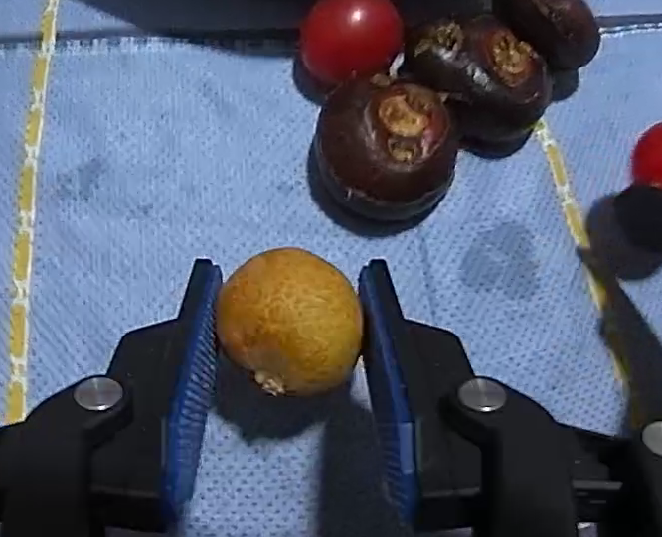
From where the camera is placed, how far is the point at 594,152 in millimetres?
184

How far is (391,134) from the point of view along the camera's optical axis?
0.494 ft

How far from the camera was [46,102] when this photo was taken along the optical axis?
167mm

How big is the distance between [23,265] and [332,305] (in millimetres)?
91

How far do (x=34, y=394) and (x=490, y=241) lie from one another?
126 millimetres

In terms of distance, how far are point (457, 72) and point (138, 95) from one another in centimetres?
9.4

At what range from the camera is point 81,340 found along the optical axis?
14.4 cm

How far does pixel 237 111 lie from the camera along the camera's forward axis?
173mm

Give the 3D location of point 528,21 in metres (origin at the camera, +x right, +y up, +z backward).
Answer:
(0.061, 0.072, -0.167)

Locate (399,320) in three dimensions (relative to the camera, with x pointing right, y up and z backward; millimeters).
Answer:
(12, -9, -104)

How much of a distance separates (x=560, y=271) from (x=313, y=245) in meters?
0.070

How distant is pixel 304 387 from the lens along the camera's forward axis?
11.1 centimetres

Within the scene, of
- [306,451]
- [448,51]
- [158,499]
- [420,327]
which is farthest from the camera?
[448,51]

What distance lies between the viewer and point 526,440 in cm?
7.6

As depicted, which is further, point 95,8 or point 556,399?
point 95,8

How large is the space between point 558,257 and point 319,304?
3.57 inches

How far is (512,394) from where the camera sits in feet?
0.279

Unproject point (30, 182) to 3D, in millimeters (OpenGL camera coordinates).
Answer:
(-84, 21, -156)

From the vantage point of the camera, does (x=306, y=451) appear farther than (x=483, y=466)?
Yes

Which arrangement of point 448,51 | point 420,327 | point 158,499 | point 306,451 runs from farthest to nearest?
point 448,51 > point 306,451 > point 420,327 > point 158,499

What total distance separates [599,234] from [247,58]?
0.401 ft

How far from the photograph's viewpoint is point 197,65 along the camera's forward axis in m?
0.177
